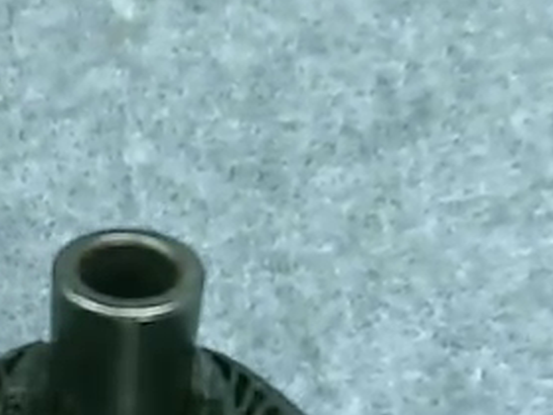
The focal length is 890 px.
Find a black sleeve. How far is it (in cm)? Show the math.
Position in the image: (121, 364)
Edge pixels: (51, 372), (191, 376)
Size in pixels = √((191 − 51)² + (376 − 372)²) = 140 px
Physical size ≈ 1.7 cm
Distance from the camera = focal length × physical size / size in pixels = 890 × 1.7 / 140 = 10.8 cm
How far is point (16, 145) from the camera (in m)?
0.169
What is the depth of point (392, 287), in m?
0.161
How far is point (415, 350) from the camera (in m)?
0.159
